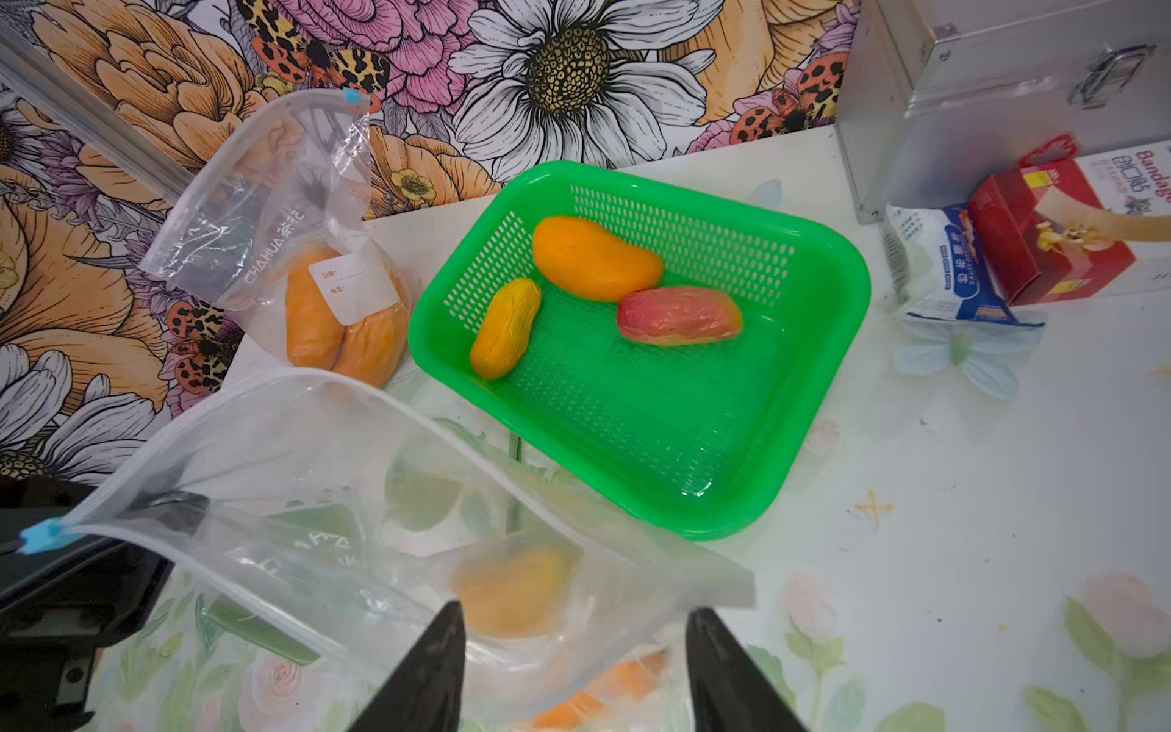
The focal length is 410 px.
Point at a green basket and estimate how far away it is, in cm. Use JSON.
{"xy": [680, 428], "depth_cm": 39.7}
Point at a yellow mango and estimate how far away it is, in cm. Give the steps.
Location: (502, 339)
Opposite edges: (484, 320), (529, 337)
Size in the image = sqrt((529 - 484)^2 + (337 - 320)^2) = 48 px
Actual size: about 5.2 cm
Distance = focal length * actual size / size in the image = 410 * 5.2 / 48 = 44.4 cm
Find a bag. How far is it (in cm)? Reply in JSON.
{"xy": [262, 242], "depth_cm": 36.8}
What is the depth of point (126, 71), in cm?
51.2
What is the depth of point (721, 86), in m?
0.47
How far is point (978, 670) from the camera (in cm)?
27.9
